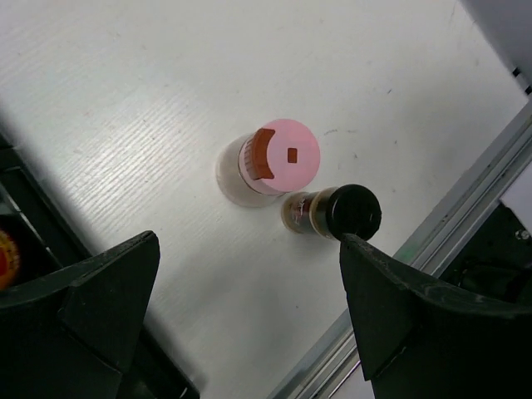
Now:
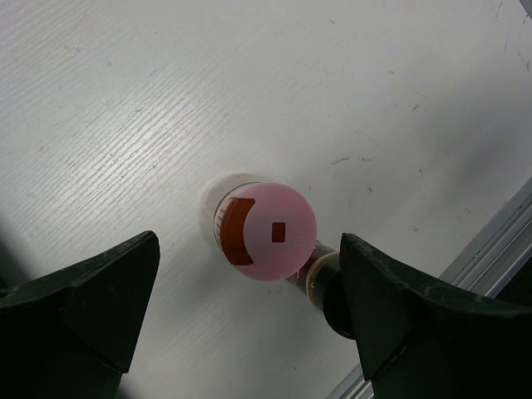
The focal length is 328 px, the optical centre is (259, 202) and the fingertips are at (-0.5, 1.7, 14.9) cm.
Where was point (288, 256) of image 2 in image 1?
[299, 174]
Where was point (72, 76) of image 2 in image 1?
[114, 55]
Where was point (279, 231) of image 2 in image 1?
[293, 155]
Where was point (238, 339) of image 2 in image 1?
[249, 279]
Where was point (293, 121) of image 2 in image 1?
[291, 99]
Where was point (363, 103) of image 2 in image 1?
[348, 86]
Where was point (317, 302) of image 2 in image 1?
[320, 224]
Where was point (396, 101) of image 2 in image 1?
[374, 86]
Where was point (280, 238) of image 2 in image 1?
[293, 160]
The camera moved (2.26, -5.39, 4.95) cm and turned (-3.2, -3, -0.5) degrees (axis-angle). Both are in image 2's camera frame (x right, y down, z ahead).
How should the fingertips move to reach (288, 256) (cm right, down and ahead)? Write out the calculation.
Match in image 1: (299, 174)
Lens distortion: small
Corrected for the turn = (299, 174) rotated by (3.2, 3, 0.5) degrees = (317, 156)
Disparity in y = 156 - 256 = -100 px
Pixels from centre = 156 - 202 = -46 px
Depth = (focal length * move down - pixels from centre * move ahead) / disparity = (328 * (-5.39) - (-46) * 4.95) / (-100) = (-1767.92 - (-227.7)) / (-100) = -1540.22 / (-100) = 15.4 cm
Right of the camera = (x - centre x) * depth / focal length = (288 - 259) * 15.4 / 328 = 1.4 cm
Down from the camera = (y - centre y) * depth / focal length = (256 - 202) * 15.4 / 328 = 2.5 cm
From the fingertips = (right, down, depth) - fingertips = (1.4, 2.5, 15.4) - (-0.5, 1.7, 14.9) = (1.9, 0.8, 0.5) cm
Would the fingertips close on that exact spot? yes
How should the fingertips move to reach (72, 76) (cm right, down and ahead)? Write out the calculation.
Match in image 1: (114, 55)
Lens distortion: small
Corrected for the turn = (114, 55) rotated by (3.2, 3, 0.5) degrees = (132, 35)
Disparity in x = 132 - 72 = 60 px
Pixels from centre = 132 - 259 = -127 px
Depth = (focal length * move right - pixels from centre * move ahead) / disparity = (328 * 2.26 - (-127) * 4.95) / 60 = (741.28 - (-628.65)) / 60 = 1369.93 / 60 = 22.8 cm
Right of the camera ~ -13.2 cm
Down from the camera ~ -8.9 cm
From the fingertips = (right, down, depth) - fingertips = (-13.2, -8.9, 22.8) - (-0.5, 1.7, 14.9) = (-12.7, -10.6, 7.9) cm
Would the fingertips close on that exact spot? no
